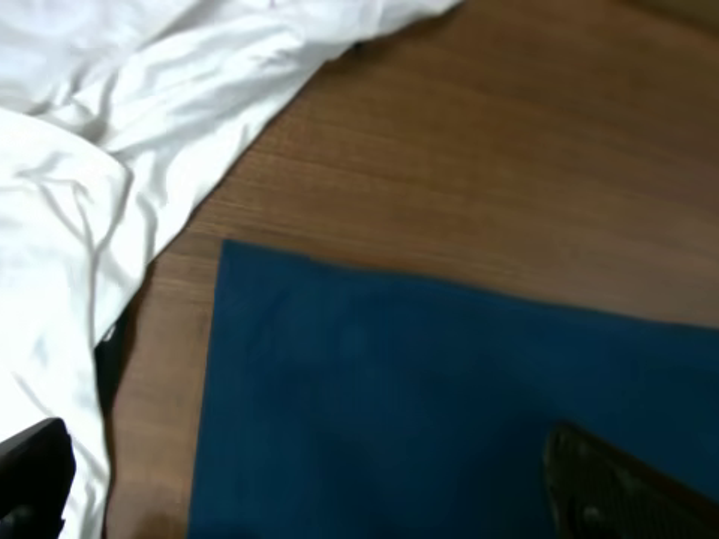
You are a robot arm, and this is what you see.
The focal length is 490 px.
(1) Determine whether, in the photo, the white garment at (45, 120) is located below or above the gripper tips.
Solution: The white garment at (45, 120) appears above the gripper tips in the photo.
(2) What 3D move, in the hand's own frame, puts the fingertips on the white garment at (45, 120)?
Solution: It needs 5.4 in to the left, 1.2 in up and 7.4 in forward.
